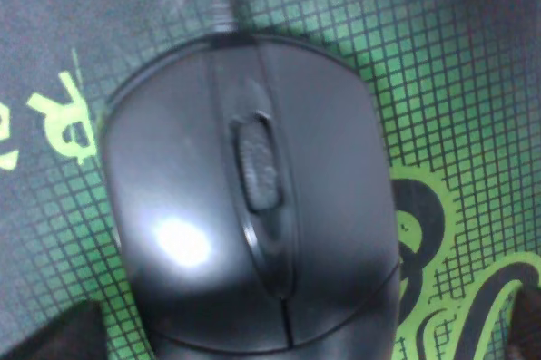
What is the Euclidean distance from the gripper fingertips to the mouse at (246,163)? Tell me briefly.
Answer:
From the end effector fingertips to the mouse at (246,163) it is 4.2 centimetres.
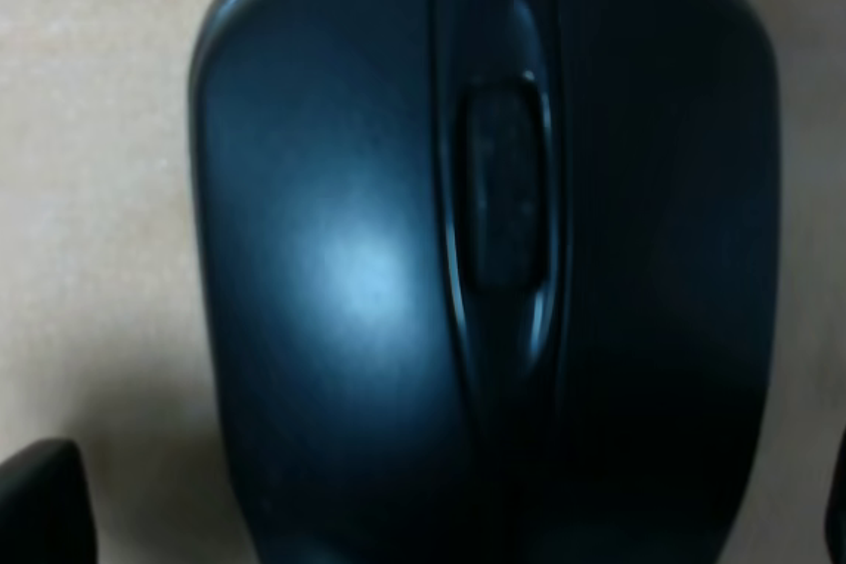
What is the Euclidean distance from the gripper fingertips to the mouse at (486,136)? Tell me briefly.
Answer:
From the end effector fingertips to the mouse at (486,136) it is 6.0 centimetres.
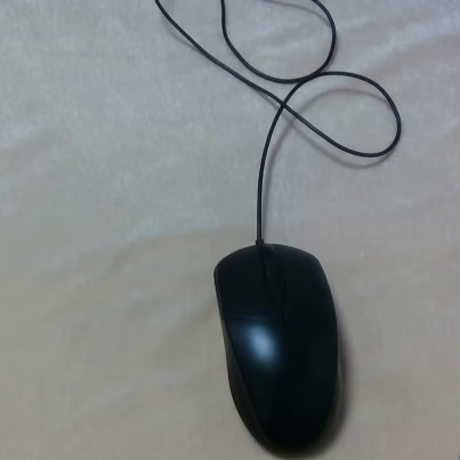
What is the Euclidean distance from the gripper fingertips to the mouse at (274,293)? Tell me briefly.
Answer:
From the end effector fingertips to the mouse at (274,293) it is 23.3 centimetres.
